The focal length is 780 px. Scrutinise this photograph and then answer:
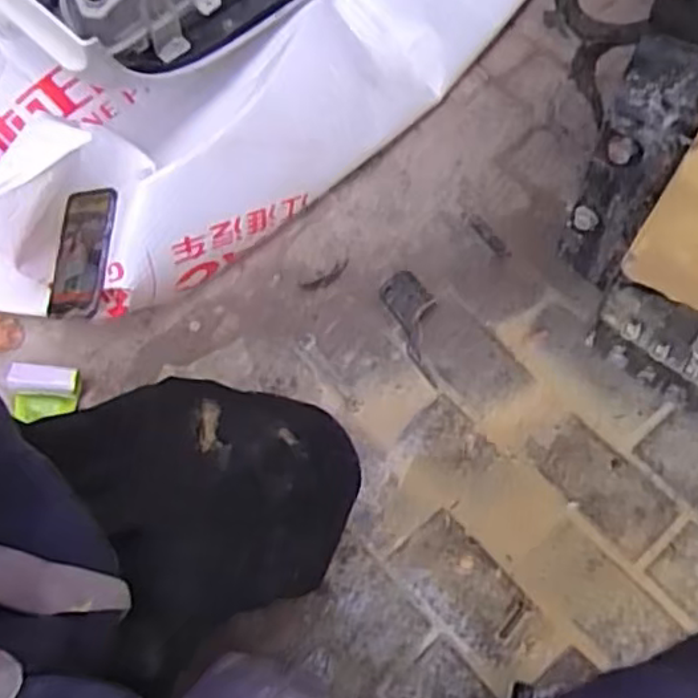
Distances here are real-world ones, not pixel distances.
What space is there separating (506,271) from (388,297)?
167 mm

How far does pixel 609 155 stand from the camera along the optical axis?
0.44 meters

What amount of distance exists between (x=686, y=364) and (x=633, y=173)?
12.8 cm

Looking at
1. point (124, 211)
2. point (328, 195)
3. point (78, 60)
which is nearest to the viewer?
point (78, 60)

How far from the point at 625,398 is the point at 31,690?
85.8cm

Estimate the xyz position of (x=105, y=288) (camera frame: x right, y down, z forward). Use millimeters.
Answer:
(-290, -72, 929)

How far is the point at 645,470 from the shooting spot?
3.035ft

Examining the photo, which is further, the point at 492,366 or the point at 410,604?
the point at 492,366

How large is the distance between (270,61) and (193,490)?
2.267 ft

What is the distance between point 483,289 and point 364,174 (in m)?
0.25

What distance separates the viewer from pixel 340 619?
0.86 metres

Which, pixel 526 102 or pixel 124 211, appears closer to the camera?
pixel 124 211

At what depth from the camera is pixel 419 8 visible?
1.18 meters

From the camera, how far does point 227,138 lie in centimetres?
98.2

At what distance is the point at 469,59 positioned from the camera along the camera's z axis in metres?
1.17

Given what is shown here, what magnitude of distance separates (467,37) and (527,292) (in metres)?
0.42

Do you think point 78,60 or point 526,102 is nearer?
point 78,60

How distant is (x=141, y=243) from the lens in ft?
3.02

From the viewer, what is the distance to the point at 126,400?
0.67m

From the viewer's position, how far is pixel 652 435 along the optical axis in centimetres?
94.0

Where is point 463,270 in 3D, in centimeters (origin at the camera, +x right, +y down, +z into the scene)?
(15.3, -10.5, 104.2)

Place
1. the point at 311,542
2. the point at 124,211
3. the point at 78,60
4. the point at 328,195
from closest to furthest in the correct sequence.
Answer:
the point at 311,542
the point at 78,60
the point at 124,211
the point at 328,195

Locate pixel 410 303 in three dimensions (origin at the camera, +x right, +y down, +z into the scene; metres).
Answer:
(0.080, -0.059, 1.012)
